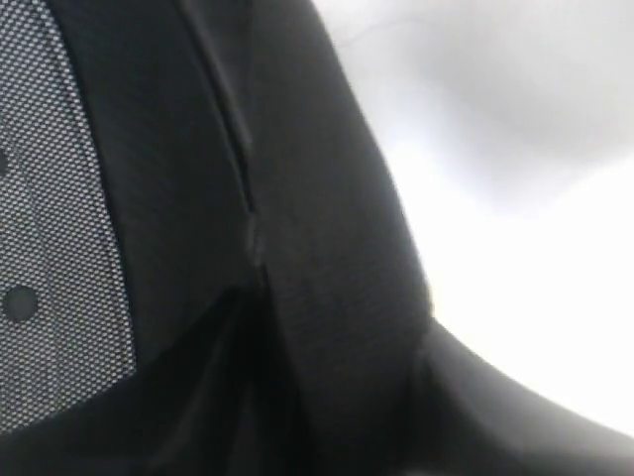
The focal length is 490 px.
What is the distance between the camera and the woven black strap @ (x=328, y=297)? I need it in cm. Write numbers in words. ten centimetres
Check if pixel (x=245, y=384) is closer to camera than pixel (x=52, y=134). yes
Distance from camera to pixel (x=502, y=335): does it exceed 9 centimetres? yes
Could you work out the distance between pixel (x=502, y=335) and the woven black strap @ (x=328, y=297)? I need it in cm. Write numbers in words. fourteen centimetres
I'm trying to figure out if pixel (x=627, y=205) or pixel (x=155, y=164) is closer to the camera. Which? pixel (x=155, y=164)
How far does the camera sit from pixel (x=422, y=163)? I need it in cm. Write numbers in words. twenty centimetres
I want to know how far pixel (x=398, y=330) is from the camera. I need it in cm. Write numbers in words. ten centimetres
